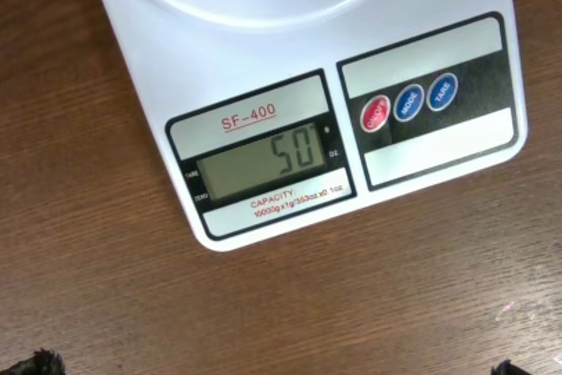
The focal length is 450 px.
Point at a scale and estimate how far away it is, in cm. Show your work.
Location: (330, 86)
Edges: (146, 113), (525, 113)
Span in the image = 525 - 146 = 379 px
Physical span ~ 15.8 cm
Depth = focal length * physical span / span in the image = 450 * 15.8 / 379 = 18.8 cm
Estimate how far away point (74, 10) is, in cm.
19.2
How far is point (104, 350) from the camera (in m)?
0.226
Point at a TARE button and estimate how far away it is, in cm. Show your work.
Location: (410, 100)
Edges: (409, 86), (409, 121)
Span in the image = 121 - 86 = 35 px
Physical span ~ 1.4 cm
Depth = focal length * physical span / span in the image = 450 * 1.4 / 35 = 18.0 cm
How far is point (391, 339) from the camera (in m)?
0.229
